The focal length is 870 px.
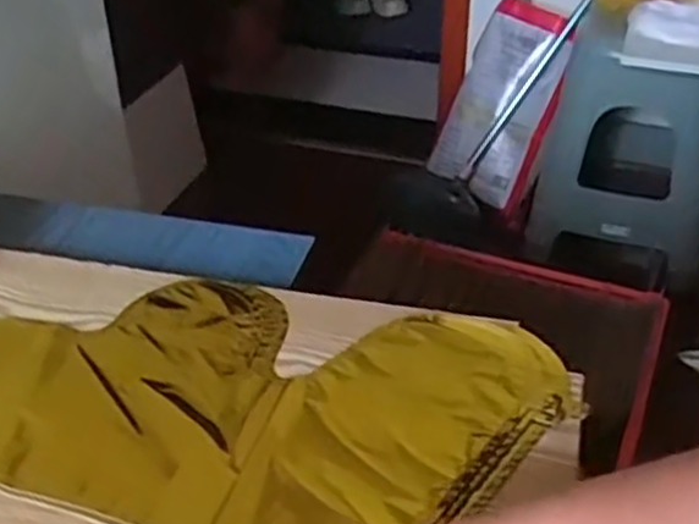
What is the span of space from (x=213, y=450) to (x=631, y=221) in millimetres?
1676

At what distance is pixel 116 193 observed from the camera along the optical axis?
1796mm

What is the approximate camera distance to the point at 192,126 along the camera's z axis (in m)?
2.146

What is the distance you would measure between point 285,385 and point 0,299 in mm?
224

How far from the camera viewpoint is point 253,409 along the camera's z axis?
0.499m

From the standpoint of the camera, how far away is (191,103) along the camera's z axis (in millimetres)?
2137

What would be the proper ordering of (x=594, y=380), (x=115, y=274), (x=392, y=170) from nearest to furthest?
(x=115, y=274)
(x=594, y=380)
(x=392, y=170)

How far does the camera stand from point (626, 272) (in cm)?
205.2

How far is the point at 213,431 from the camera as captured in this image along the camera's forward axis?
1.597ft

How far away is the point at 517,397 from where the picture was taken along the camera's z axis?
50.6 cm

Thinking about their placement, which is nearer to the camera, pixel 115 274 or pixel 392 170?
pixel 115 274

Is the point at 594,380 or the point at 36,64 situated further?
the point at 36,64

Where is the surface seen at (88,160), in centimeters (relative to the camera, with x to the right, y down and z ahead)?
(-52.0, -20.3, 174.8)

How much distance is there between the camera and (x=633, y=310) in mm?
1004

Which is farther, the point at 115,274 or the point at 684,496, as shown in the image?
the point at 115,274

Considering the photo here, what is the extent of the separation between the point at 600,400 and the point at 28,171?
1.172 meters

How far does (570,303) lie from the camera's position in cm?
104.1

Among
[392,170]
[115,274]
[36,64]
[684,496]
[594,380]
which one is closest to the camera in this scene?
[684,496]

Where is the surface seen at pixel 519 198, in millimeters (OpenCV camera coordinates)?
(403, -150, 2043)

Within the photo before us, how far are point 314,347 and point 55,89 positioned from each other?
1.294 meters

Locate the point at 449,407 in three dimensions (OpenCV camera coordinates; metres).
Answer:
(0.058, 0.084, 0.505)

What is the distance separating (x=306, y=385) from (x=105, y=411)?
0.378 ft

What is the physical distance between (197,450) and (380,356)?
12.5 centimetres
